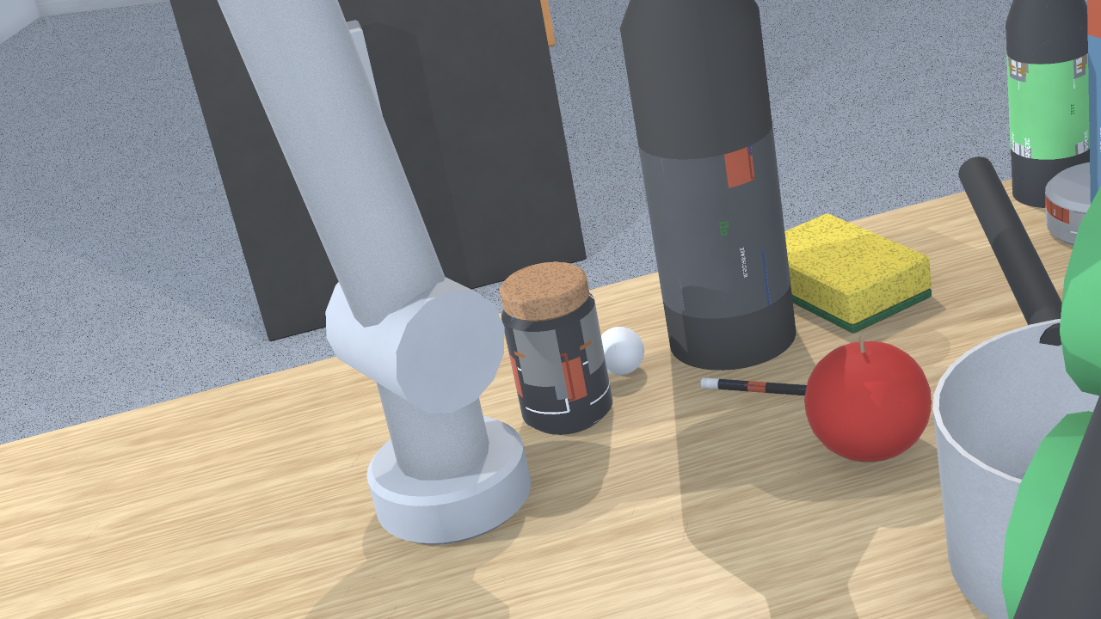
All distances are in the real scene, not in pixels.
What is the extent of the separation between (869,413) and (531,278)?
0.235 m

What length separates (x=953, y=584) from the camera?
82.3 cm

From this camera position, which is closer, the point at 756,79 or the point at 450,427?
the point at 450,427

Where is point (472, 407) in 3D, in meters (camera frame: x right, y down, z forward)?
(-0.046, 0.058, 0.930)

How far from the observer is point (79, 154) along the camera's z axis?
12.414 ft

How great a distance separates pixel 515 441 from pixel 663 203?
0.611 ft

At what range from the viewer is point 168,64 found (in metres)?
4.335

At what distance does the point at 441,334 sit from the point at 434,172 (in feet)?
5.863

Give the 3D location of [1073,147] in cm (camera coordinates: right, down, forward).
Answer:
(38.7, -12.0, 116.3)

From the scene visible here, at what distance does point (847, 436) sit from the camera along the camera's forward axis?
35.57 inches

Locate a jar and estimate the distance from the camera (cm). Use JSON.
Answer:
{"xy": [556, 348], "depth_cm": 98.4}

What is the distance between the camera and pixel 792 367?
104.5 centimetres

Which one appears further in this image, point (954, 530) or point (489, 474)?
point (489, 474)

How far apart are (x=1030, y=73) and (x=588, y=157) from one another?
208.3cm

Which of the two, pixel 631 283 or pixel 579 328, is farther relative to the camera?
pixel 631 283

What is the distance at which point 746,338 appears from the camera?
1.045 meters

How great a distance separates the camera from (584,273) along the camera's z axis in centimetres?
99.6

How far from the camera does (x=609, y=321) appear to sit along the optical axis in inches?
45.14
